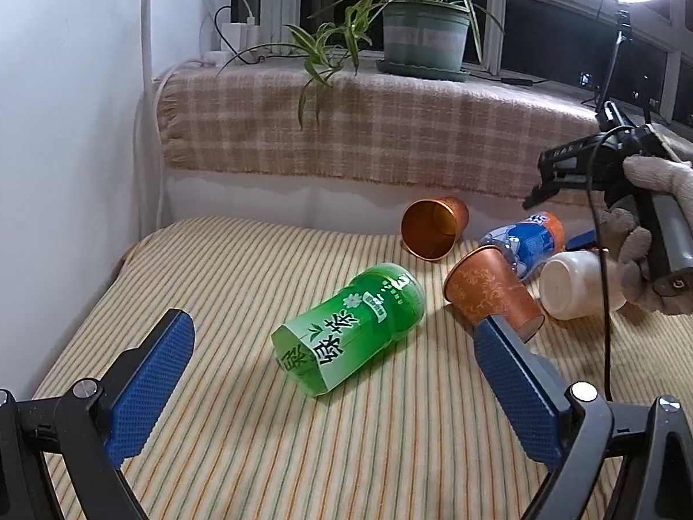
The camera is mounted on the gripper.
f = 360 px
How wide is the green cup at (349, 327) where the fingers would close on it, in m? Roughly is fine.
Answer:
0.05
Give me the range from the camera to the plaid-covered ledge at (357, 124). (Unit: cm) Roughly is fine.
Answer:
42
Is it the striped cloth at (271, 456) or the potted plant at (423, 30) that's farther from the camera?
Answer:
potted plant
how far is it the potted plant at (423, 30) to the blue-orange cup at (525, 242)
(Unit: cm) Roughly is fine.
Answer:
32
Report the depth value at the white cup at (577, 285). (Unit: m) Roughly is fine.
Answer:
0.27
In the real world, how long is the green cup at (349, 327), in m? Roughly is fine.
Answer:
0.13
